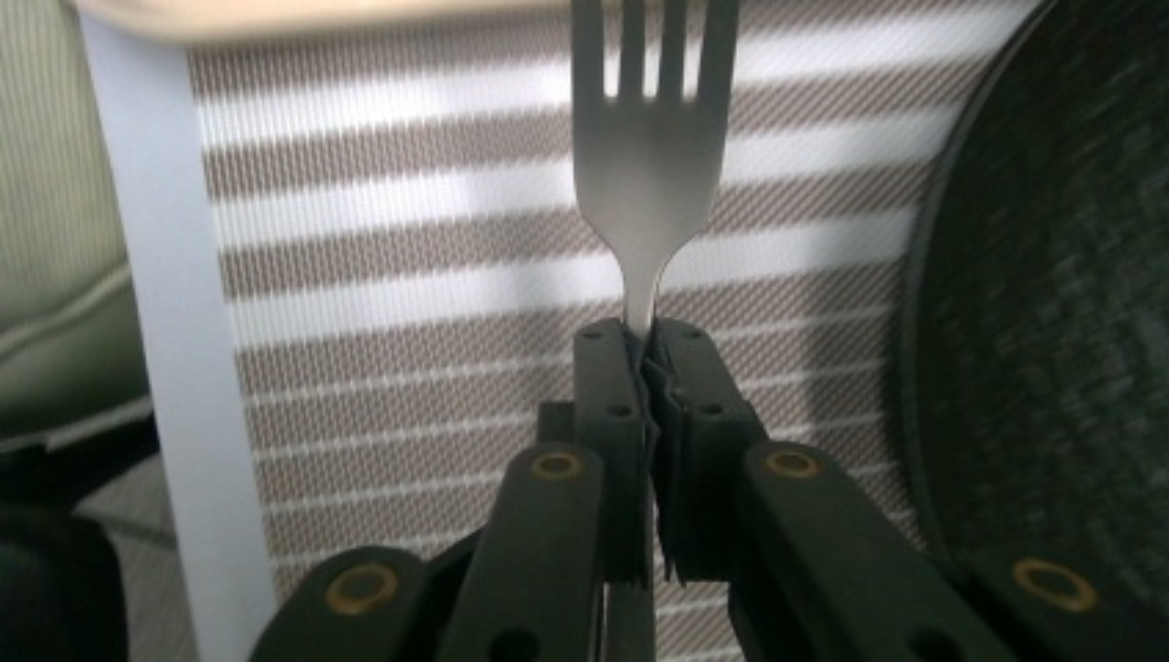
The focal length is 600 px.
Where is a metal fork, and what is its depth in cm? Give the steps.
Location: (646, 139)
Opposite edges: (574, 172), (718, 172)
Size in pixels = 718 - 574 = 144 px
Real size: about 2.4 cm
Distance = focal length * real size / size in pixels = 600 * 2.4 / 144 = 10.0 cm
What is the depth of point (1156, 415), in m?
0.140
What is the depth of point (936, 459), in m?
0.126
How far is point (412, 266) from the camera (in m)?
0.137
